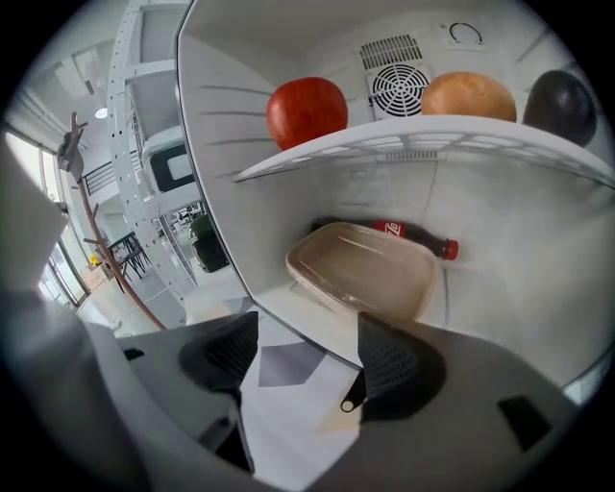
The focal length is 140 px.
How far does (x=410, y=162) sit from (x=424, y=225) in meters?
0.10

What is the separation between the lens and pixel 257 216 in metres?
0.20

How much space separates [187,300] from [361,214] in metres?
0.48

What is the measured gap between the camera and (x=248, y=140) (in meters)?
0.16

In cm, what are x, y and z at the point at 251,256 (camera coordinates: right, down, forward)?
(-7.9, 1.8, 20.0)

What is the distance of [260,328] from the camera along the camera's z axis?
8.44 inches

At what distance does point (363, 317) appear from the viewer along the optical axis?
77 mm

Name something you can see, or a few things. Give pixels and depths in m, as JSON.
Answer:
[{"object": "mini fridge", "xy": [222, 191], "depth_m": 0.154}, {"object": "cola bottle", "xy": [412, 234], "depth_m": 0.176}]

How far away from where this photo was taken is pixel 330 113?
9.4 centimetres

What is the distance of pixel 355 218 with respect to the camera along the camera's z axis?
263 millimetres

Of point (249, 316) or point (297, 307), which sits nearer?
point (249, 316)

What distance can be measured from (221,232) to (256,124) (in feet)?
0.51

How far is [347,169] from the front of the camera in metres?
0.23

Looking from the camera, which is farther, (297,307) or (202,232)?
(202,232)

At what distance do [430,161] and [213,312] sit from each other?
0.48 metres

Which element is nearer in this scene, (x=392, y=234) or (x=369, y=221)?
(x=392, y=234)

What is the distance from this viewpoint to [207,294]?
32.4 centimetres

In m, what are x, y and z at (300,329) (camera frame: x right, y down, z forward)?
(-0.008, 0.100, 0.156)
